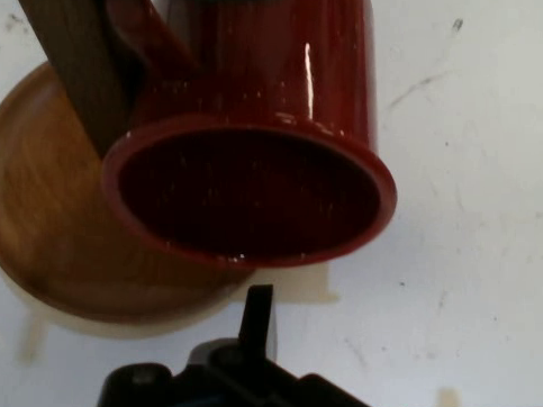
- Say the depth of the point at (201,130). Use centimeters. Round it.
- around 20 centimeters
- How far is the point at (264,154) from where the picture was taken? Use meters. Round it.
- around 0.29 meters
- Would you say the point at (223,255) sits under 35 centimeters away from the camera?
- yes
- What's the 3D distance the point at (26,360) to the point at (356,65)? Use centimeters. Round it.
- around 19 centimeters
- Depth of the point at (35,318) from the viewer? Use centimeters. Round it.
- around 31 centimeters
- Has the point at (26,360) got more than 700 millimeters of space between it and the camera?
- no
